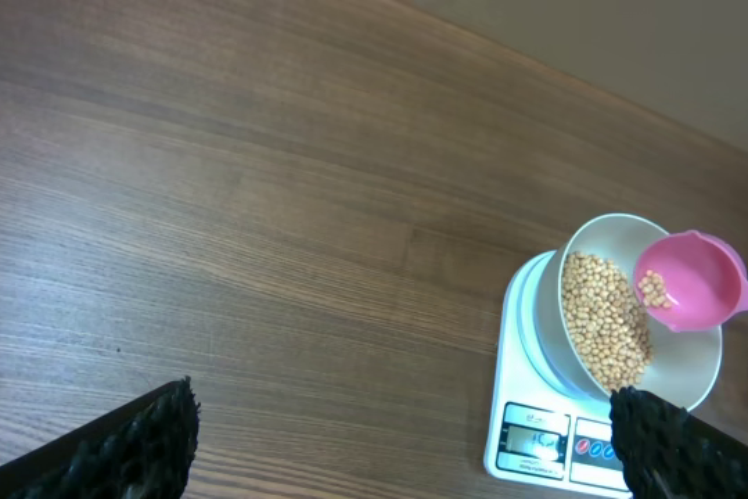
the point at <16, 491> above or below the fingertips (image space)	below
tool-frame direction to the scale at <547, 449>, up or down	down
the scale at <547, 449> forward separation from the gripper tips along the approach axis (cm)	20.1
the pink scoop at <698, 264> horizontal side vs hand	right
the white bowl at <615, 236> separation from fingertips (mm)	371
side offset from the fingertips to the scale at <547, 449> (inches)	right by 4.5
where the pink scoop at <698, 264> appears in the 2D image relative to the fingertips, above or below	above
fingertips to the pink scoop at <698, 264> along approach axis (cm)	22.7
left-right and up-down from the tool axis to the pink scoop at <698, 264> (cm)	right by 21.3 / down by 8.5
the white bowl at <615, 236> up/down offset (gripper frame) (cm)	down by 9.8
